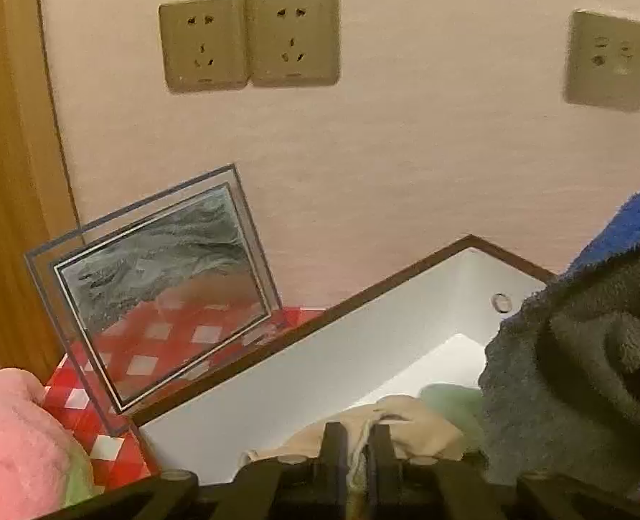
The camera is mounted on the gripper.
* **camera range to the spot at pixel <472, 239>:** 48.2 centimeters
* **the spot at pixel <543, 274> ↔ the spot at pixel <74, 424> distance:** 44.9 centimeters
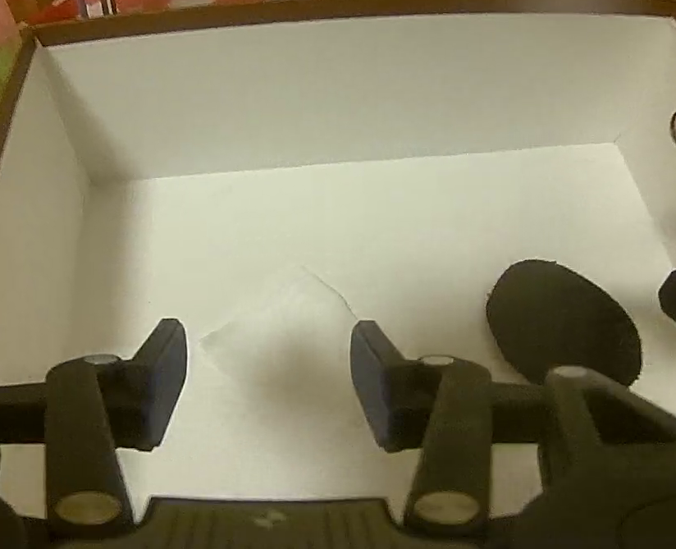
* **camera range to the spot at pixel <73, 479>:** 6.6 centimeters
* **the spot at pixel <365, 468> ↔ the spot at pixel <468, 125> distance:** 19.5 centimeters
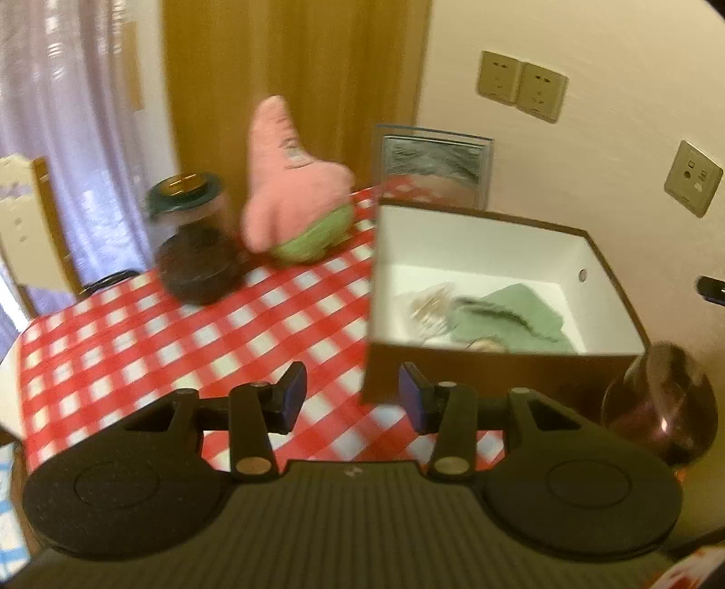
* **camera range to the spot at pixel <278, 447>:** 31.1 centimeters
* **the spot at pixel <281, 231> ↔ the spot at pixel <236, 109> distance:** 20.1 centimeters
